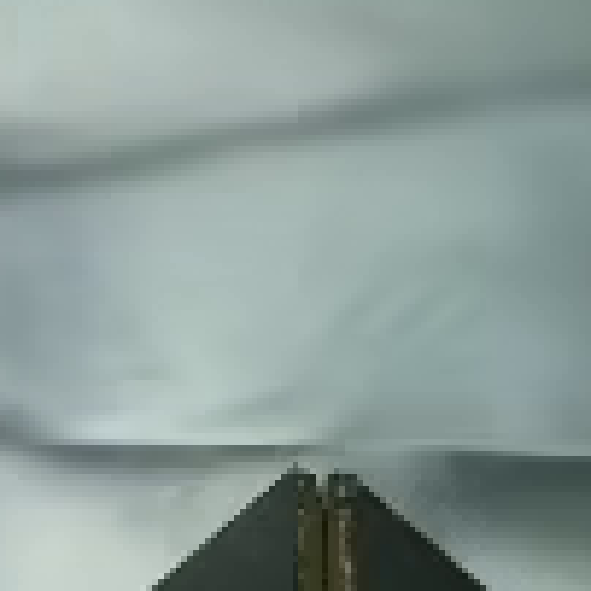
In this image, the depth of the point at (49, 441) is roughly 231 millimetres.
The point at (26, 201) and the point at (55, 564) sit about 62 millimetres from each other.
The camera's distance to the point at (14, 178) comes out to 218 millimetres.
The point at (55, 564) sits 236 millimetres from the camera.
